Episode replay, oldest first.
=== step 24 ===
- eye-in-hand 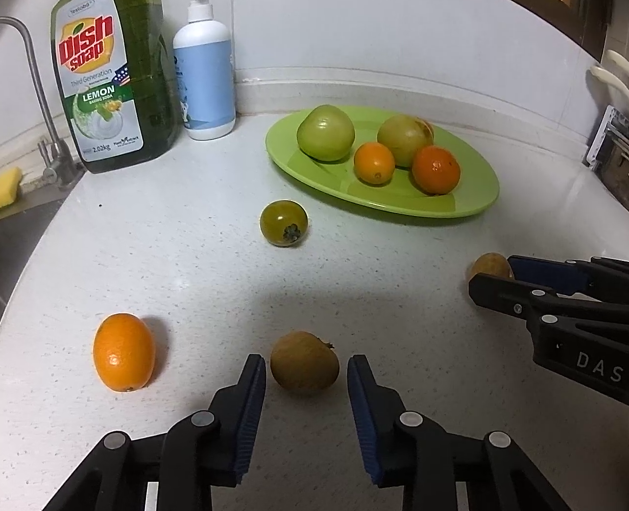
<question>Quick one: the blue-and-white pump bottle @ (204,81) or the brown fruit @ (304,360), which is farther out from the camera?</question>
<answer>blue-and-white pump bottle</answer>
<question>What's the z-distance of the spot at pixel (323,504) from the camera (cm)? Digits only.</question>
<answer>8.7</answer>
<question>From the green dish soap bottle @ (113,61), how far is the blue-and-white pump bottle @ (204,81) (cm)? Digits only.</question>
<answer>9.6</answer>
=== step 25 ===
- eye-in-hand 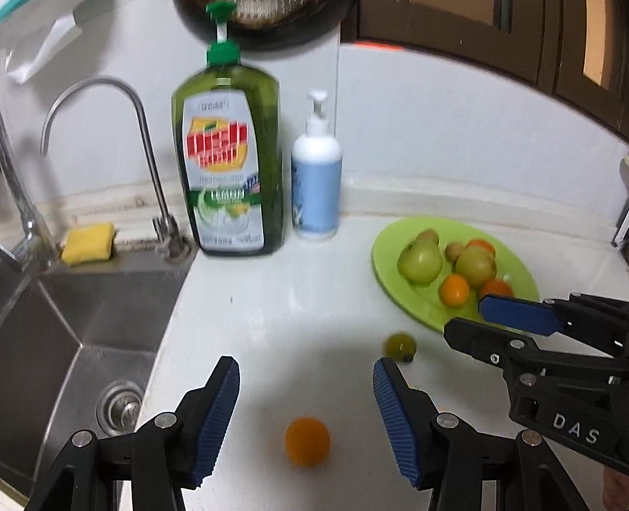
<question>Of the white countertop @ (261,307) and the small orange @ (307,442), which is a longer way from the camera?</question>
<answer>white countertop</answer>
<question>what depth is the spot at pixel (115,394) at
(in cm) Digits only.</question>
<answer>40.2</answer>
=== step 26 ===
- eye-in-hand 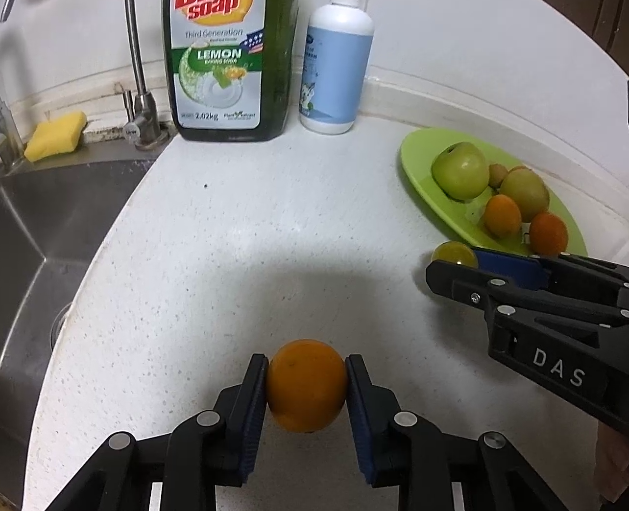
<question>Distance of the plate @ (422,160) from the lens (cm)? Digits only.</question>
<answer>25.3</answer>
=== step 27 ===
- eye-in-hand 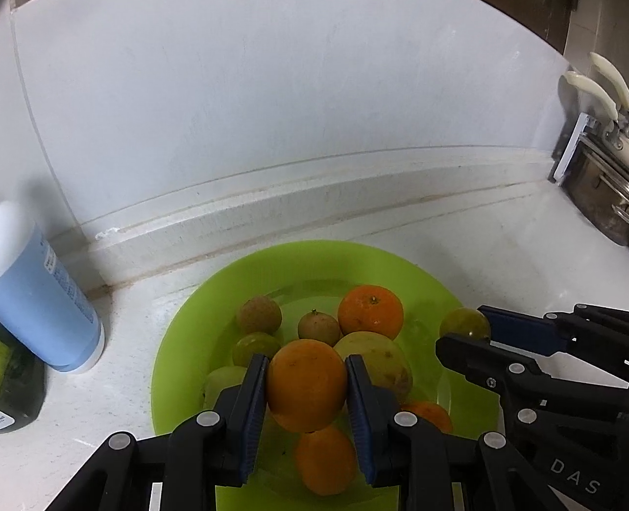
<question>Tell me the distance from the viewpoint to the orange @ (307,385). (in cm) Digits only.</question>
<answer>9.3</answer>
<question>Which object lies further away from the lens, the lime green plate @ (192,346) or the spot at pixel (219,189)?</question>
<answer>spot at pixel (219,189)</answer>
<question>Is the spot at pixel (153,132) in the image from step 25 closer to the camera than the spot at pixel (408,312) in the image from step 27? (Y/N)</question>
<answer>N.</answer>
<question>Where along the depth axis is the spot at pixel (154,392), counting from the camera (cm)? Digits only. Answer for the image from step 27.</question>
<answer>14.5</answer>
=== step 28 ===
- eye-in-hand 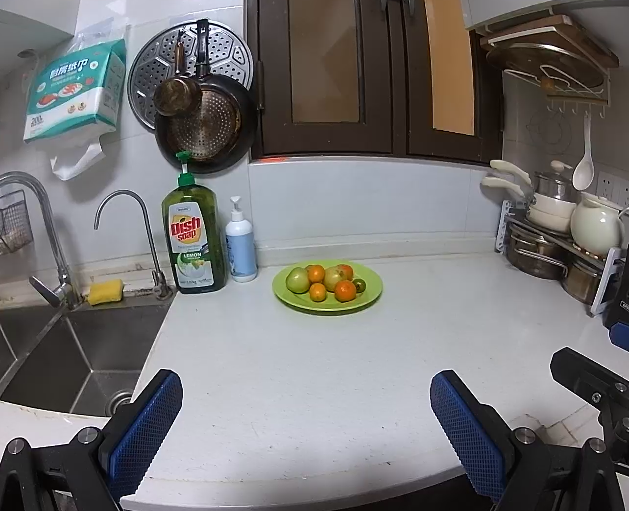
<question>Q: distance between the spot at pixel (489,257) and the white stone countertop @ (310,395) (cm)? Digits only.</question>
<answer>70.5</answer>
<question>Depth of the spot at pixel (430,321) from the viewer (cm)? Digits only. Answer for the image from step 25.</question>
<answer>26.4</answer>
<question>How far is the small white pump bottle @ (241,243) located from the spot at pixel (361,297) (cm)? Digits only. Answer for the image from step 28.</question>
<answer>26.9</answer>
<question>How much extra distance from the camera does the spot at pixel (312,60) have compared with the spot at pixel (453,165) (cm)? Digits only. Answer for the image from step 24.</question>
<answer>11.9</answer>
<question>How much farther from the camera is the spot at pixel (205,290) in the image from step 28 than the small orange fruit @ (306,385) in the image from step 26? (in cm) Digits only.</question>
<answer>51.3</answer>
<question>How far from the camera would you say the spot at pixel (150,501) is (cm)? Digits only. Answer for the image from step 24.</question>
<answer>7.8</answer>
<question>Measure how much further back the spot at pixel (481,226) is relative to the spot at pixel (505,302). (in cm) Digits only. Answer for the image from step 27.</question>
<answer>7.7</answer>
